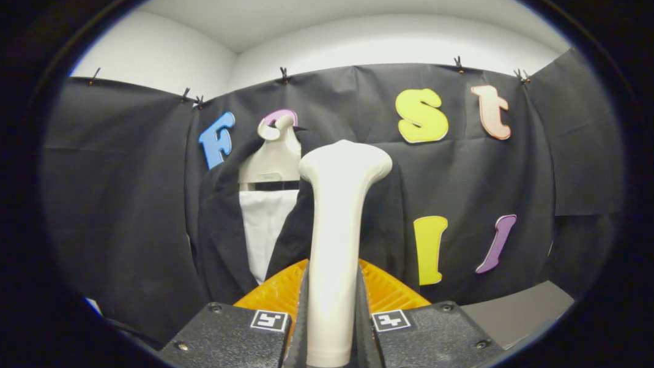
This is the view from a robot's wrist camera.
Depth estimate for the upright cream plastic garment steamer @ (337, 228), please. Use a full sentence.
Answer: Measured from the camera, the upright cream plastic garment steamer @ (337, 228) is 12.7 centimetres away.
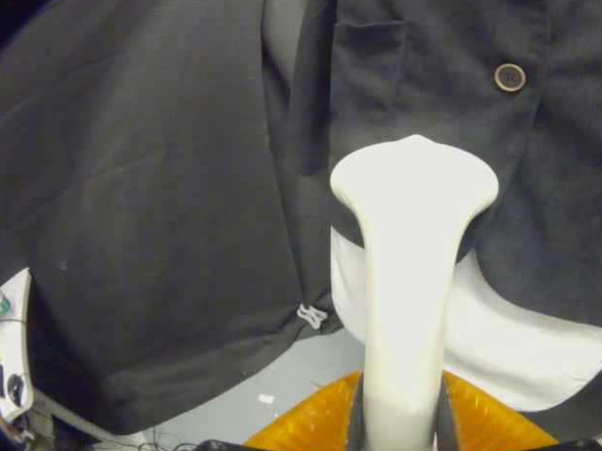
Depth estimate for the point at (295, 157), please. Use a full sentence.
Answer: Measured from the camera, the point at (295, 157) is 33.0 centimetres away.
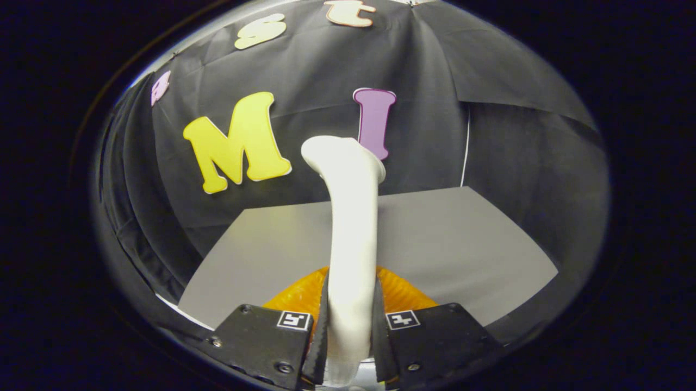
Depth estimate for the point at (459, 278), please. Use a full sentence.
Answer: Measured from the camera, the point at (459, 278) is 14.3 centimetres away.
